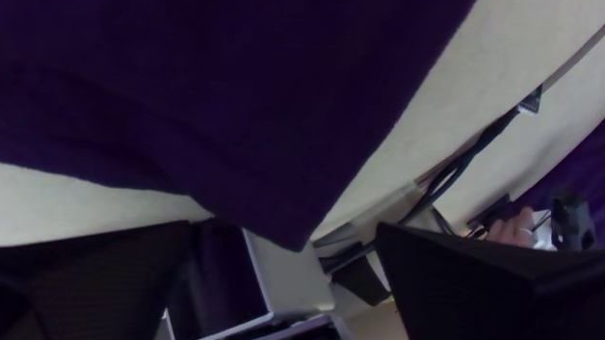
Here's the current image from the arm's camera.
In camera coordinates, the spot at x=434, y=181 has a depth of 22.3 centimetres.
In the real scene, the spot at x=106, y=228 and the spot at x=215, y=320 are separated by 6.5 centimetres, point to point.
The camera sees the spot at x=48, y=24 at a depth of 5.4 centimetres.
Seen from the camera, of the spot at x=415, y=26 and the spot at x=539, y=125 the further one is the spot at x=539, y=125.
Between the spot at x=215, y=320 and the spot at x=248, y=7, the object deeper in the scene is the spot at x=215, y=320.
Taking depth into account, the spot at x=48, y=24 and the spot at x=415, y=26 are 10.3 centimetres apart.
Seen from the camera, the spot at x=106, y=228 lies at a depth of 13.3 centimetres.
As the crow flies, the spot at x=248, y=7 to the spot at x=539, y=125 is 29.2 centimetres.
